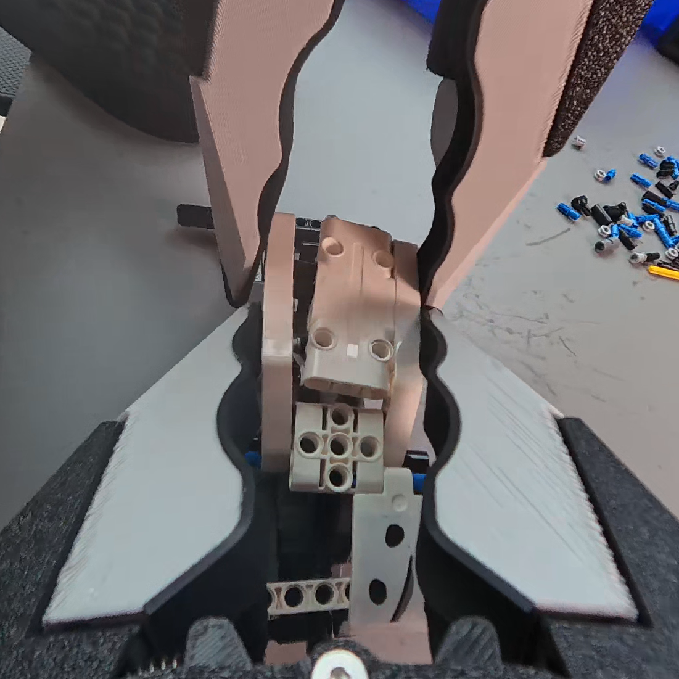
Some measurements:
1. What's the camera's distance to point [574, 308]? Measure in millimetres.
297
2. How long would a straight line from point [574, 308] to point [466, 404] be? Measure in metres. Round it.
0.23
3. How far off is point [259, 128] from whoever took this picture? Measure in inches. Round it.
5
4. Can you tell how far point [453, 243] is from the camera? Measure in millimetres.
140
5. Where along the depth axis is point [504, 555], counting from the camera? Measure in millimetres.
67
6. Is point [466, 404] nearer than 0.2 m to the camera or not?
Yep.
